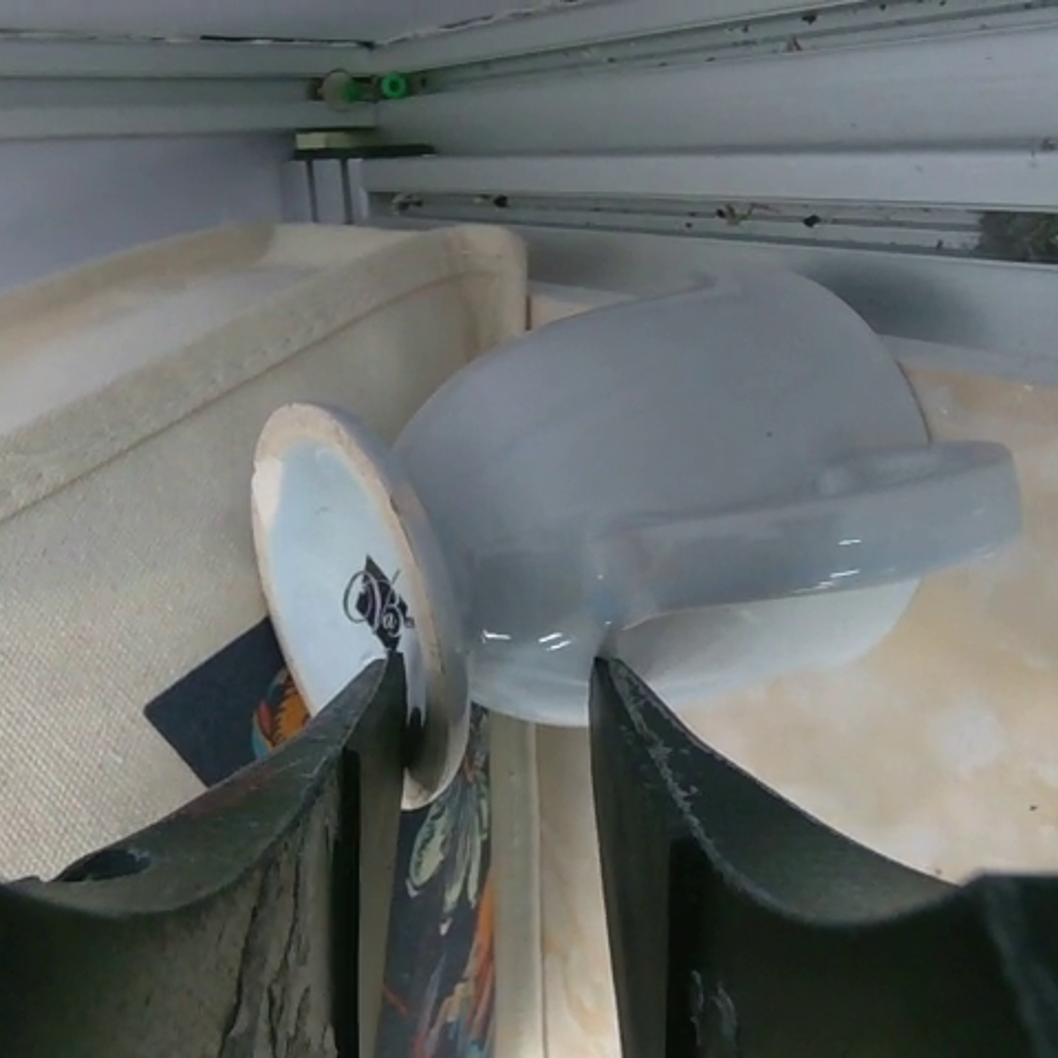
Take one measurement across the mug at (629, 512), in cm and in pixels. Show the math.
Physical size ≈ 11.7 cm
Opposite edges: (274, 619), (922, 425)
Apparent size = √((922 − 274)² + (619 − 425)²) = 676 px
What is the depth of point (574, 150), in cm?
27.5
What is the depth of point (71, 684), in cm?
15.6
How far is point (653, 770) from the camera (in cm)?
9.4
